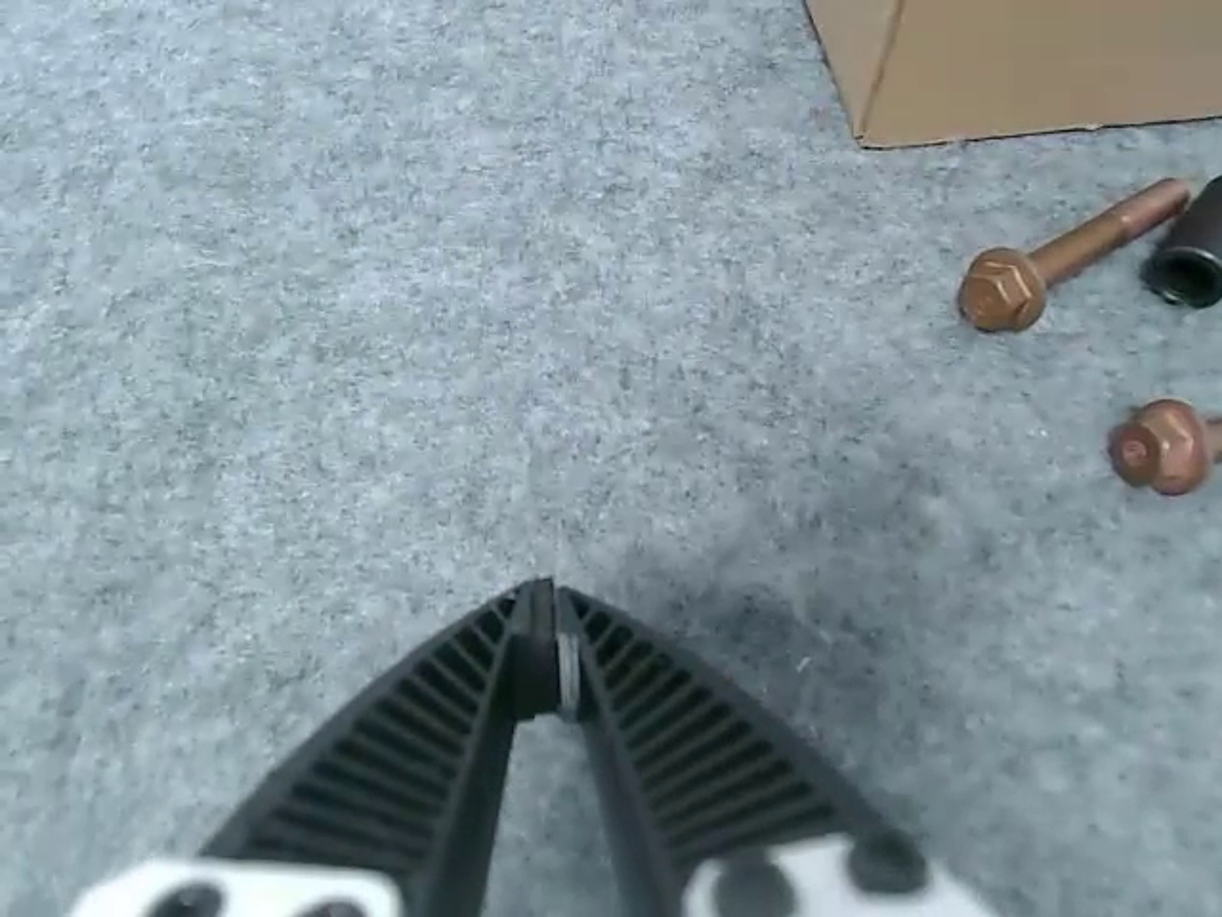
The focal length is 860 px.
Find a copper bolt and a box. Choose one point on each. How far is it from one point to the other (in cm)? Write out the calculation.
Copper bolt: pixel (1169, 447), depth ~ 17.6 cm
Box: pixel (930, 71), depth ~ 22.1 cm
Offset across the image ~ 10.2 cm
Depth offset = 22.1 - 17.6 = 4.5 cm
Total distance = sqrt(offset across the image**2 + depth offset**2) = sqrt(10.2**2 + 4.5**2) = 11.1 cm
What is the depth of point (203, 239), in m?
0.224
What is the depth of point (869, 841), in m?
0.077
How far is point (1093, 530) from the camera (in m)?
0.182
